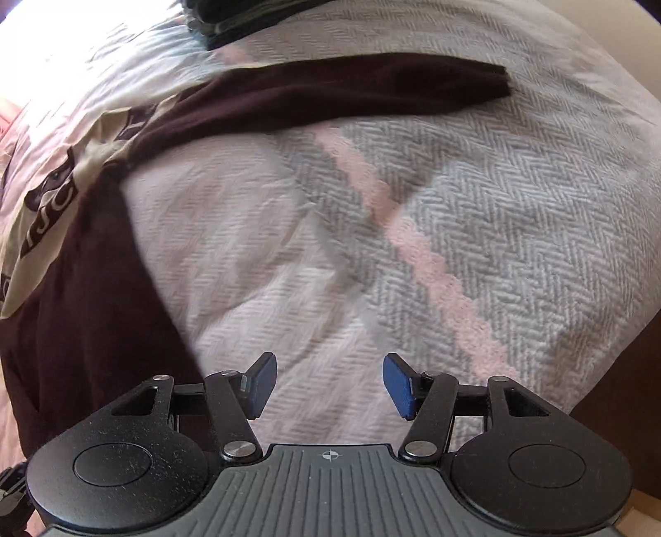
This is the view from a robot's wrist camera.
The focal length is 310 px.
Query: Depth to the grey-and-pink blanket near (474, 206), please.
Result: 19.9 centimetres
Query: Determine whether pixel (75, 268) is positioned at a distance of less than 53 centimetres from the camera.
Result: Yes
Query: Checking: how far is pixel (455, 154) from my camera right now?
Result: 21.5 centimetres
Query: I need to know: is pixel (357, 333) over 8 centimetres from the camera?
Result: Yes
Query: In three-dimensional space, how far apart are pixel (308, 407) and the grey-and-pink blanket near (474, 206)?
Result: 18.1 centimetres
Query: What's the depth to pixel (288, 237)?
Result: 22.2 centimetres
